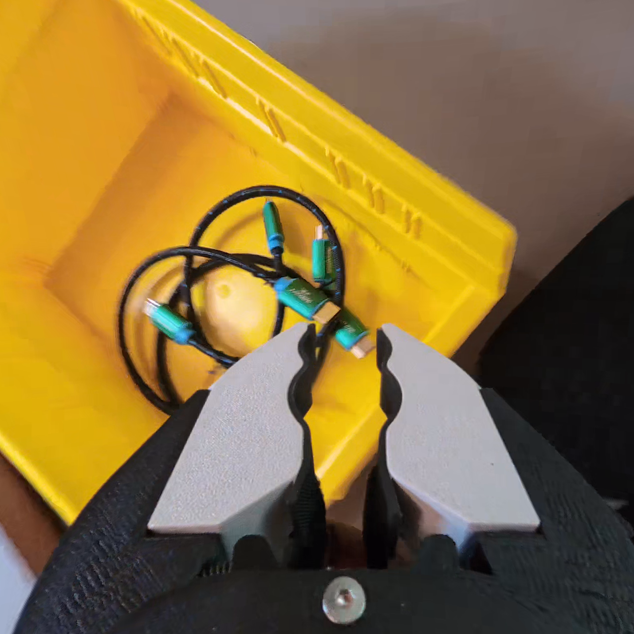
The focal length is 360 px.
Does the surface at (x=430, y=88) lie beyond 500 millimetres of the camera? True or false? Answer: false
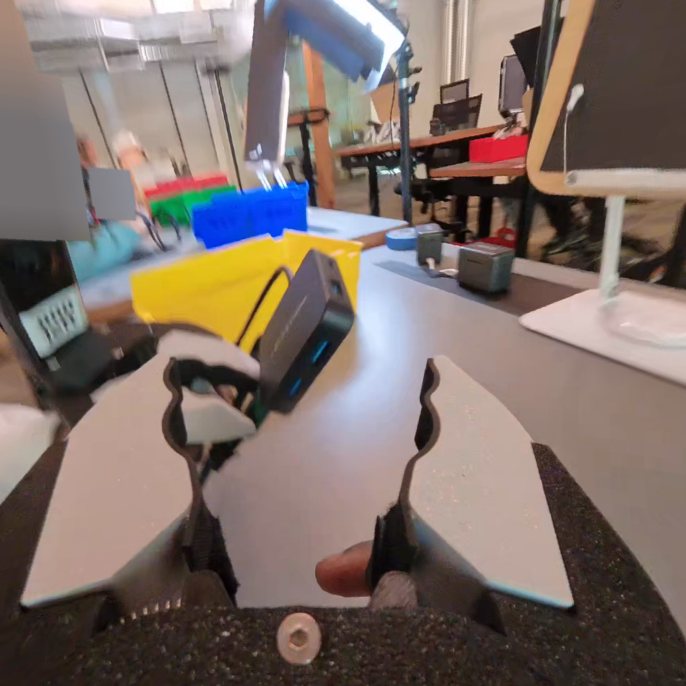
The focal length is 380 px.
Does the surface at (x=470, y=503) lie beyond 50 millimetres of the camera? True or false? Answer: true
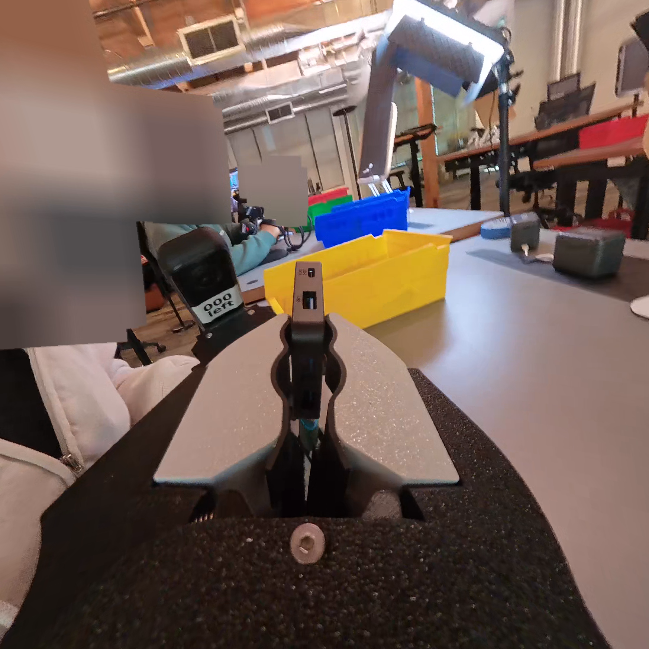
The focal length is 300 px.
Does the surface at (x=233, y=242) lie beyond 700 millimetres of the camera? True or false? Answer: true
